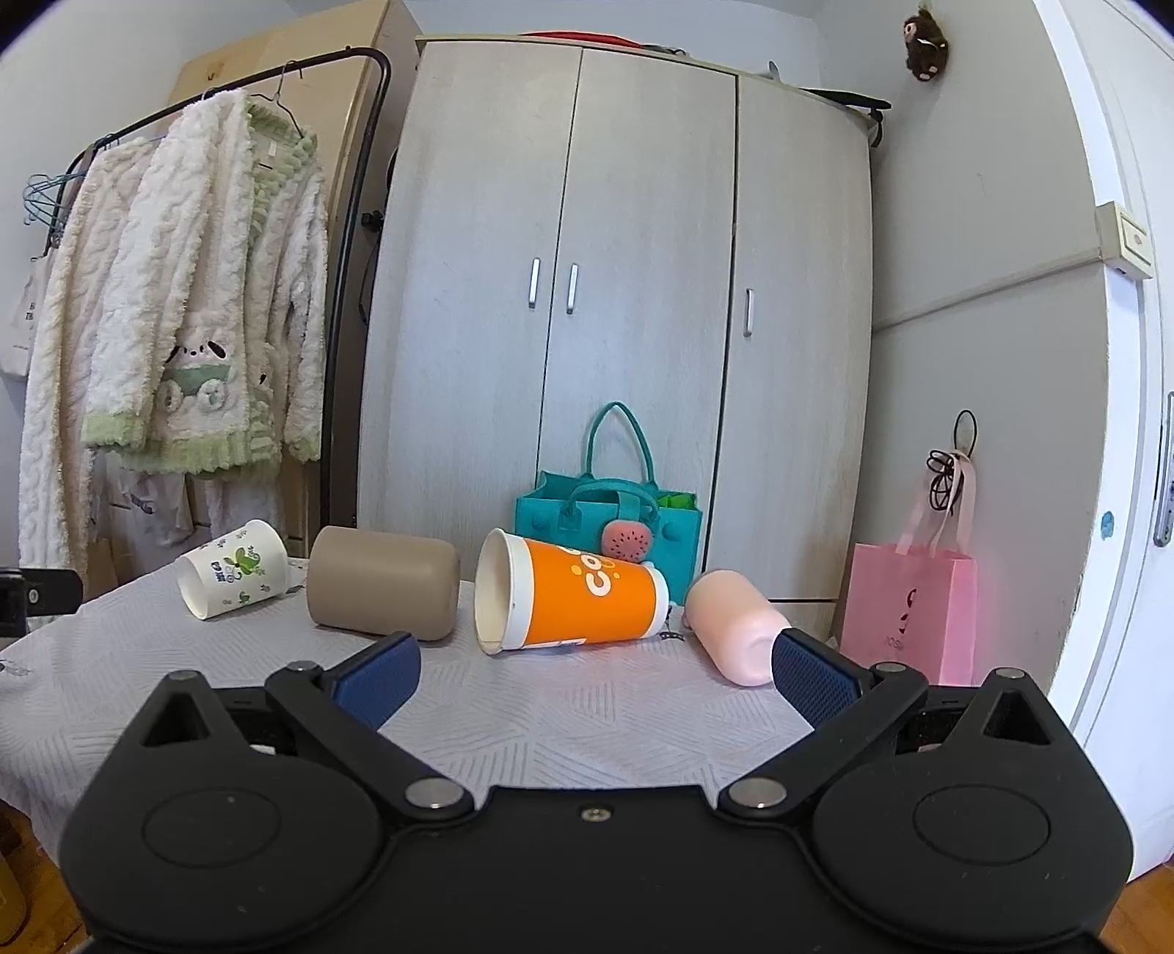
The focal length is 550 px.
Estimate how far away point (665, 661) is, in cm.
39.3
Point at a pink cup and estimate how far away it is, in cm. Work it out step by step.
Pixel: (731, 617)
Edge pixels: (710, 655), (765, 598)
Apparent span = sqrt((765 - 710)^2 + (655 - 598)^2) = 79 px
Real span: about 5.5 cm
Depth = focal length * real span / apparent span = 550 * 5.5 / 79 = 38.3 cm
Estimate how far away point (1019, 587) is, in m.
0.60
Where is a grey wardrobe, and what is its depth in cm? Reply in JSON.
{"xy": [650, 233], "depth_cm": 96.0}
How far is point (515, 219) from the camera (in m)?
0.93
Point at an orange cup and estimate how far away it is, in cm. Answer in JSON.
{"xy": [540, 594], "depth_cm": 35.6}
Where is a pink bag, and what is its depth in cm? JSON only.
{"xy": [910, 610], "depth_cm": 78.0}
